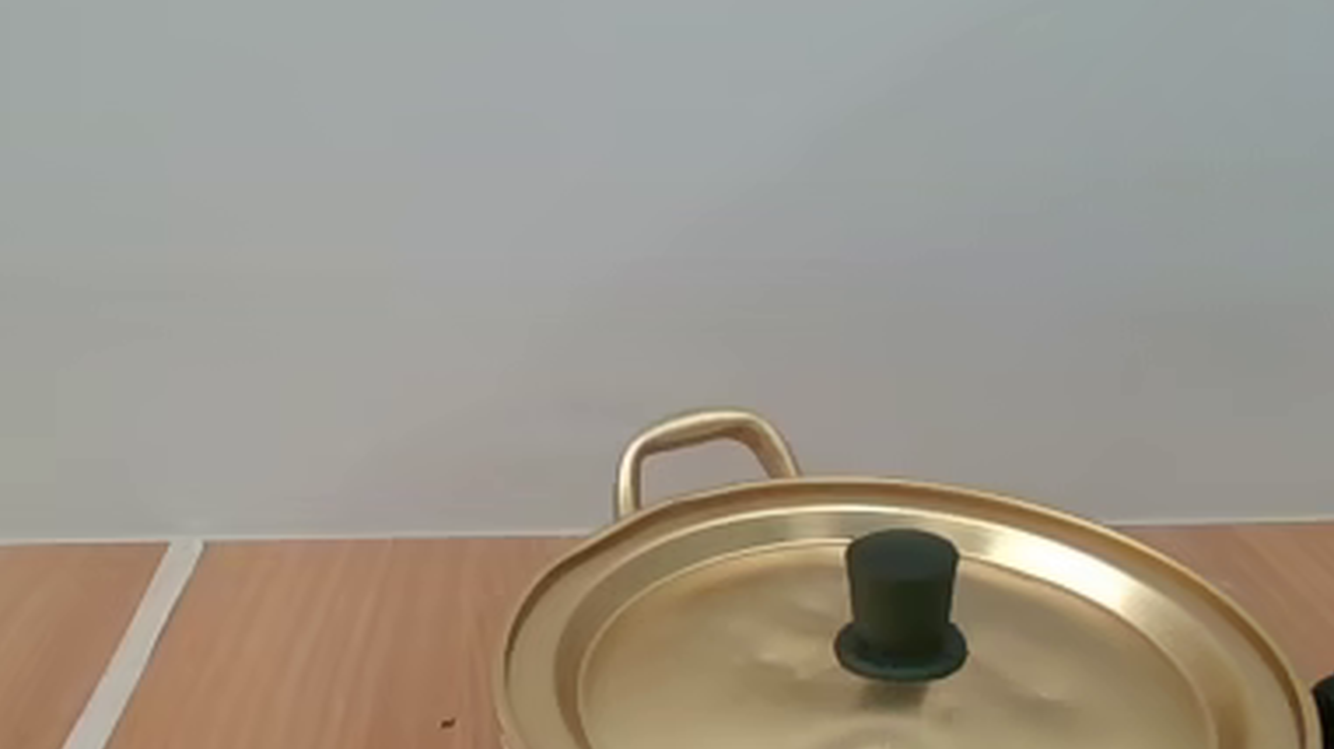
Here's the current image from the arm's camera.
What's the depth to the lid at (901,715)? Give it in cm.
27.5 cm

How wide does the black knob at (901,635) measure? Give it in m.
0.020 m

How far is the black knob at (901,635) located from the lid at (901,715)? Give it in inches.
0.7 in

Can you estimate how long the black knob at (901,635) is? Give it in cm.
3.1 cm

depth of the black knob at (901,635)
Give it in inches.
11.2 in

